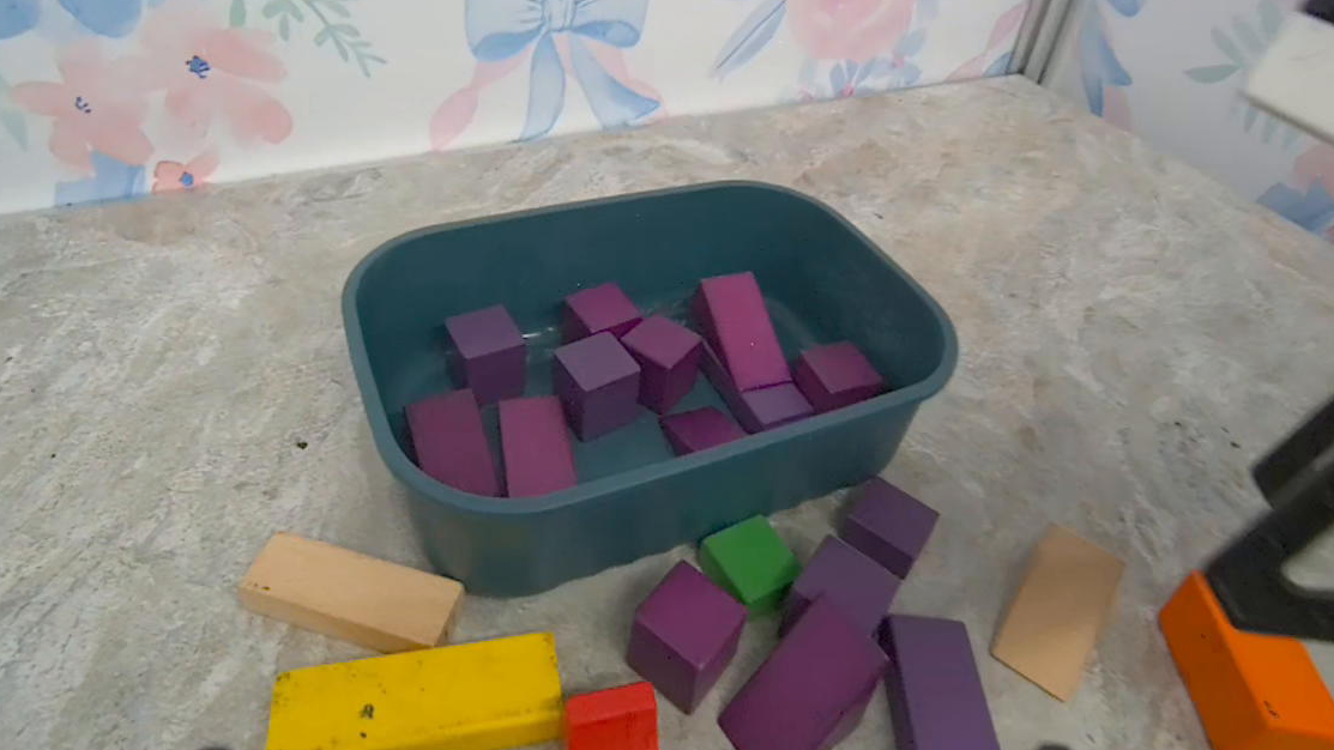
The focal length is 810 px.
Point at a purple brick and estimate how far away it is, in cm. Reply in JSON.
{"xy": [690, 620], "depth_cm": 27.0}
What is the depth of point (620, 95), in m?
0.633
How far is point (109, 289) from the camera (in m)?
0.414
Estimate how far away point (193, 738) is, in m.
0.256
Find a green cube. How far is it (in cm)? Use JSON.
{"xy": [746, 555], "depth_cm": 30.9}
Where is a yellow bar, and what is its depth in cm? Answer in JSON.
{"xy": [434, 705], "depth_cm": 25.4}
